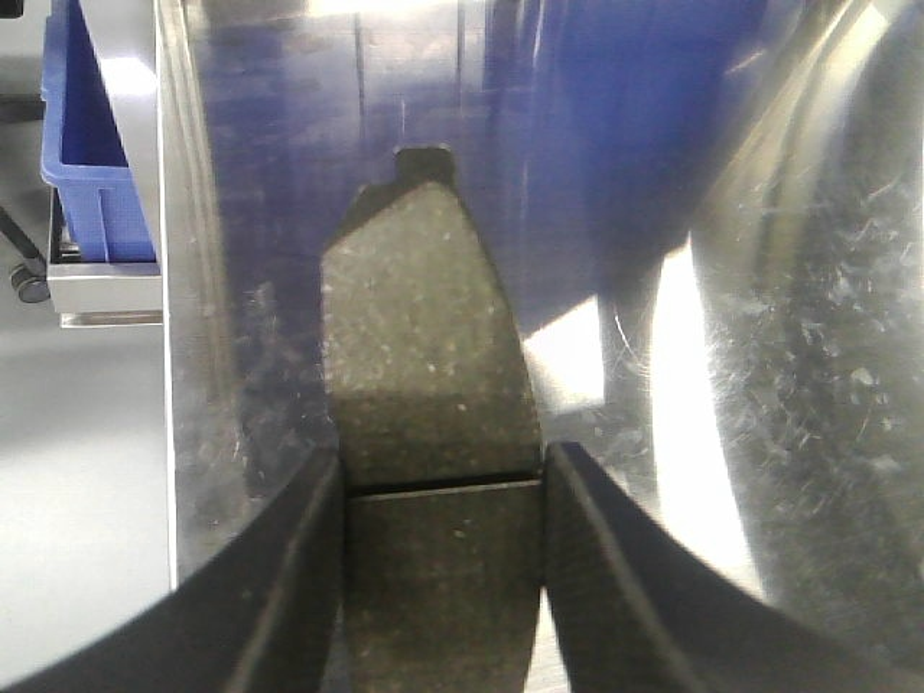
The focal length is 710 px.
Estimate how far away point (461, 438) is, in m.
0.123
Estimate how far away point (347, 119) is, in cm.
39.6
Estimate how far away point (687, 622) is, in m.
0.068
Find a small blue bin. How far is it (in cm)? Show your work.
Position in the image: (84, 165)
Endpoints: (45, 38), (113, 262)
Apparent size = √((113 - 45)² + (262 - 38)²) = 234 px
Real size ≈ 24.6 cm
Depth = focal length · real size / apparent size = 710 · 24.6 / 234 = 74.6 cm
